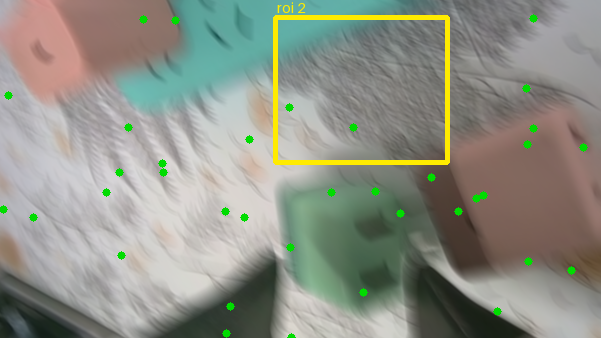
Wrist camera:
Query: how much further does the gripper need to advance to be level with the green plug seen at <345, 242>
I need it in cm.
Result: approximately 0.8 centimeters
